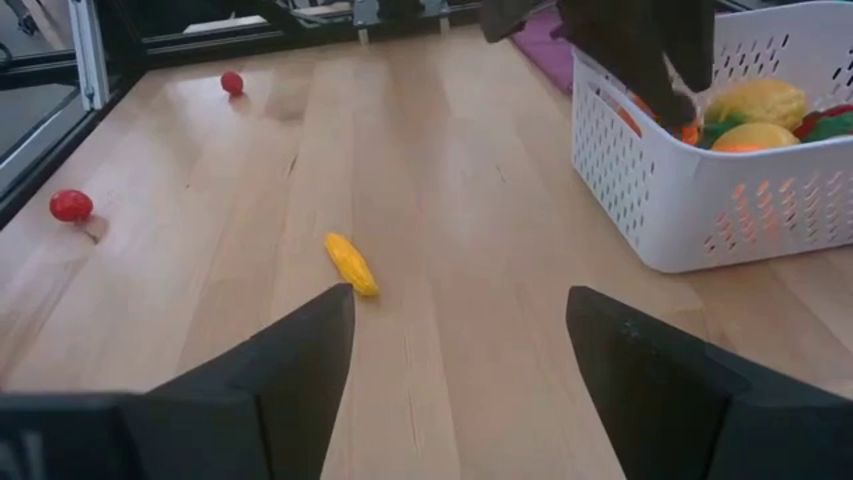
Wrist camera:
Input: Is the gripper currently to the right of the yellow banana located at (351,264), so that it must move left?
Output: yes
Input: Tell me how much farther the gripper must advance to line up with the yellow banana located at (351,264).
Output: about 14.0 cm
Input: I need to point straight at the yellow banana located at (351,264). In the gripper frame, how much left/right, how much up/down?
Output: left by 5.5 cm, then down by 5.0 cm
